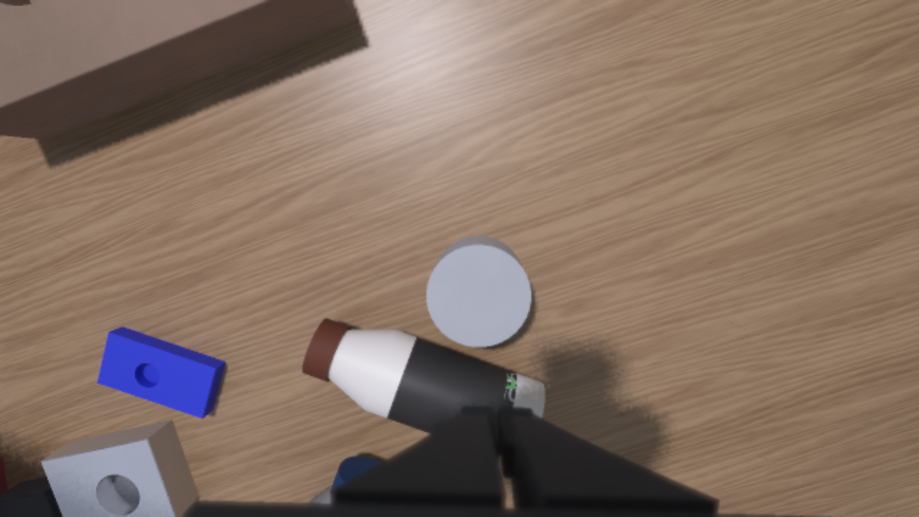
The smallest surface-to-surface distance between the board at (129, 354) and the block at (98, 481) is 1.4 cm.
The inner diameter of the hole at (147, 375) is 1.4 cm.
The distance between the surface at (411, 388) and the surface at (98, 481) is 19.3 cm.
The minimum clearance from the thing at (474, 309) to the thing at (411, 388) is 1.1 cm.
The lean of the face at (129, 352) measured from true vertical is 90 deg.
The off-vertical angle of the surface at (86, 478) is 90 deg.
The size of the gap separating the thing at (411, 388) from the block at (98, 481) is 9.9 cm.
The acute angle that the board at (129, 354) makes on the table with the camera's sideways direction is 19 deg.
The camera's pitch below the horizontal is 81 deg.
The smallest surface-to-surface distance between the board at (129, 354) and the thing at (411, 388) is 5.6 cm.
